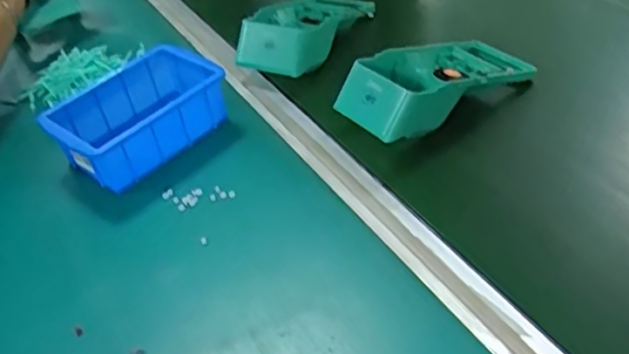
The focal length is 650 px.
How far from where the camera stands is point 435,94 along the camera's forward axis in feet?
1.76

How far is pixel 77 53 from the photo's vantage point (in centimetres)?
70.9

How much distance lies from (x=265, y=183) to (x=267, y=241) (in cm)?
6.2

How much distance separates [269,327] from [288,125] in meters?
0.21

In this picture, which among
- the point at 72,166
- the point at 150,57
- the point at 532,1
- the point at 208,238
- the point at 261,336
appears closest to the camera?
the point at 261,336

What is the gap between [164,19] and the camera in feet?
2.54

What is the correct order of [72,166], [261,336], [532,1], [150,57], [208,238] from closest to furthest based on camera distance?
[261,336] → [208,238] → [72,166] → [150,57] → [532,1]

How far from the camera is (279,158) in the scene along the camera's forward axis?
53.4 cm

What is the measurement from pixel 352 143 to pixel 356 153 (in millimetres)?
12

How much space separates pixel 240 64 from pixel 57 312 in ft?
1.01

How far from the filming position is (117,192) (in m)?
0.55

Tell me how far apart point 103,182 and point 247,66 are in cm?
19.9

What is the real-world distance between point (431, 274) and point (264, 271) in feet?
0.38

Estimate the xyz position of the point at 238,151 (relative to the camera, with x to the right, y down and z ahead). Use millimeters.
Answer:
(-67, -22, 565)

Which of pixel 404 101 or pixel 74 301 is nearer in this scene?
pixel 74 301

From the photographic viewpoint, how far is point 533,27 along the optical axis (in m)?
1.02

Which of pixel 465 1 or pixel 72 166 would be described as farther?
pixel 465 1

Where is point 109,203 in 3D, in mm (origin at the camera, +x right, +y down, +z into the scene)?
(-172, 22, 541)

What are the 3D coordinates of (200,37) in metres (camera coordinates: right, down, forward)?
(-0.121, -0.148, 0.687)

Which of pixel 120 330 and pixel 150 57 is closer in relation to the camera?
pixel 120 330

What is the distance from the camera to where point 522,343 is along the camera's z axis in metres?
0.40

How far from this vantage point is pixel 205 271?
1.524ft

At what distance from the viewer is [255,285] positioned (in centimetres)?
44.4
